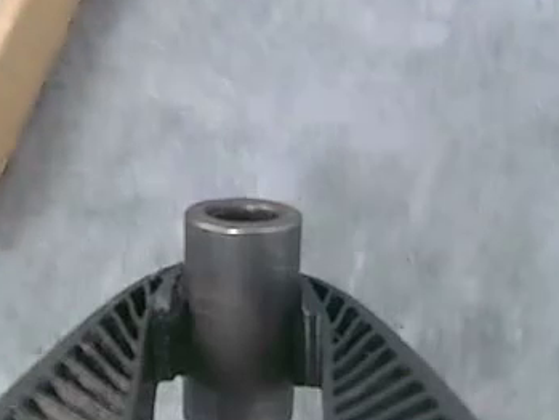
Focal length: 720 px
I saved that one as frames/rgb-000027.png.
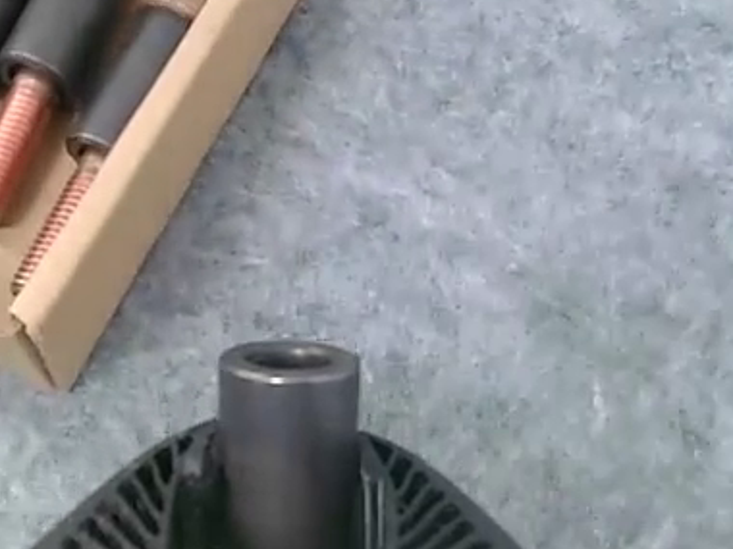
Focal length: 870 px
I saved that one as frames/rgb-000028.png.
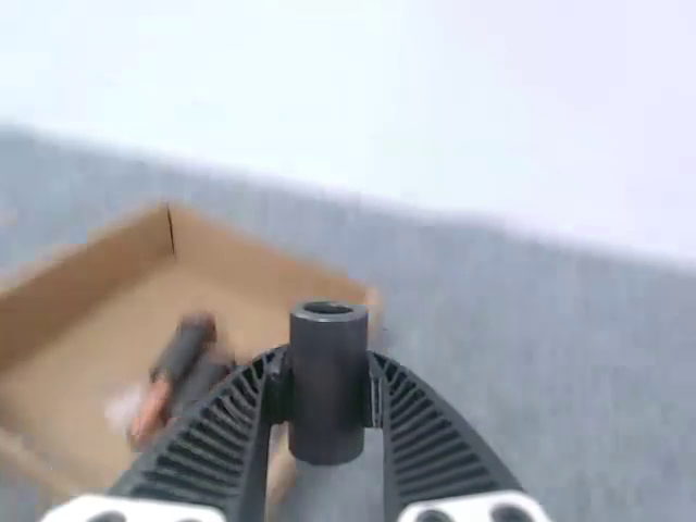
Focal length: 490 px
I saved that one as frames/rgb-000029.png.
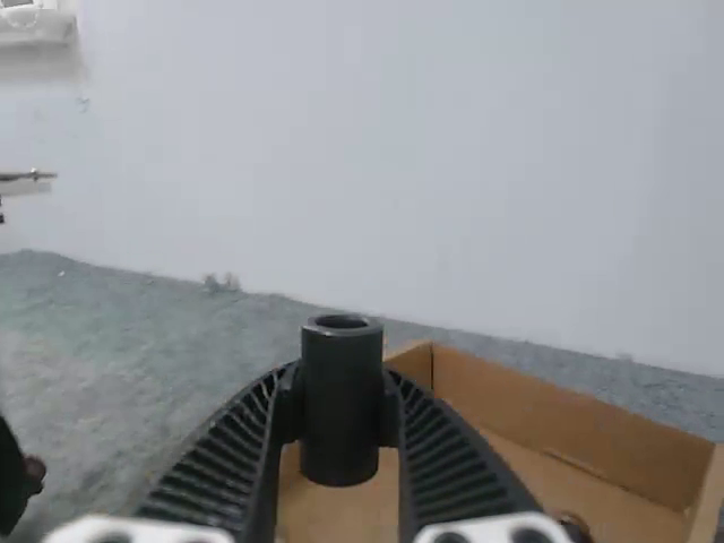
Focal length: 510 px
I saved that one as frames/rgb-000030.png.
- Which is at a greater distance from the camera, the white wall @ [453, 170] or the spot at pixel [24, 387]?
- the white wall @ [453, 170]
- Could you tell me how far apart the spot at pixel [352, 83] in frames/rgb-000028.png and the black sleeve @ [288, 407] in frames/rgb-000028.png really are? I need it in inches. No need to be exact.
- around 4 inches
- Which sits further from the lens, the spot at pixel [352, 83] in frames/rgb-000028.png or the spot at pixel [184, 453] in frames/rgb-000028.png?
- the spot at pixel [352, 83] in frames/rgb-000028.png
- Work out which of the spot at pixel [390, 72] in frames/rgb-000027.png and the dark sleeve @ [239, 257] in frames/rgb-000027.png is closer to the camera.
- the dark sleeve @ [239, 257] in frames/rgb-000027.png
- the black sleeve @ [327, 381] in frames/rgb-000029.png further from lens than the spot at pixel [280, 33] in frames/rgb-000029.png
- nope
